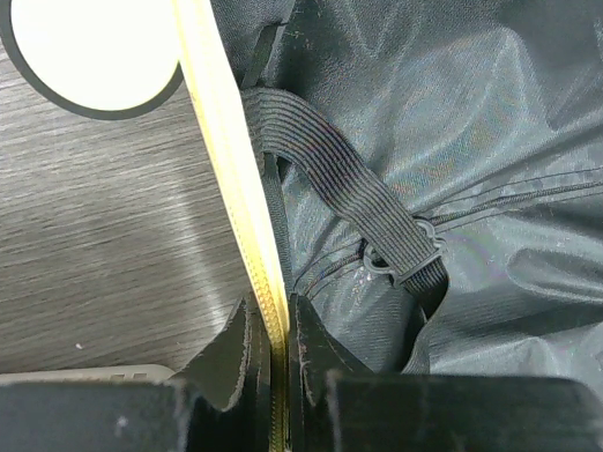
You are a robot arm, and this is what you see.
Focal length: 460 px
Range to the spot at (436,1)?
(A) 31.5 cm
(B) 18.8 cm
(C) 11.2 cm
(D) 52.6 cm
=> (B) 18.8 cm
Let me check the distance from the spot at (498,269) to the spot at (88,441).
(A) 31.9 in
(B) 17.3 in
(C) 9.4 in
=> (C) 9.4 in
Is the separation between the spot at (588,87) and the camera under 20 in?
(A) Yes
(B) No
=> (A) Yes
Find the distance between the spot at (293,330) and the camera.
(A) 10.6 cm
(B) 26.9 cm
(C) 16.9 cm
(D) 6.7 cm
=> (A) 10.6 cm
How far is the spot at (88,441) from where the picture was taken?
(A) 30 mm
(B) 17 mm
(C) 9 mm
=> (A) 30 mm
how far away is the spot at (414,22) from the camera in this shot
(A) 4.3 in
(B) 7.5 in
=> (B) 7.5 in
